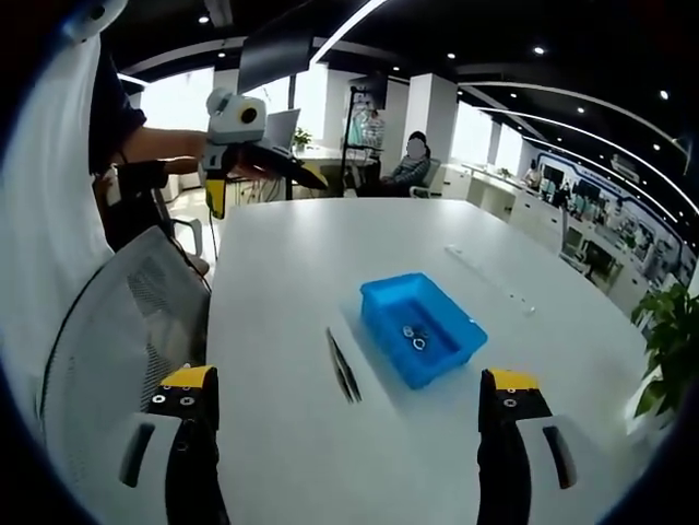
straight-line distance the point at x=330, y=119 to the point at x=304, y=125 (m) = 0.50
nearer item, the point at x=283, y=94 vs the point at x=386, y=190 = point at x=386, y=190
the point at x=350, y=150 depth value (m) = 2.14
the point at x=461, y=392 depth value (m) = 0.25
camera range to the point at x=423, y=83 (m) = 3.13
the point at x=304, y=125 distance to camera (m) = 3.46
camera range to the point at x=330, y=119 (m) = 3.57
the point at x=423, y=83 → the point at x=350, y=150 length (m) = 2.80
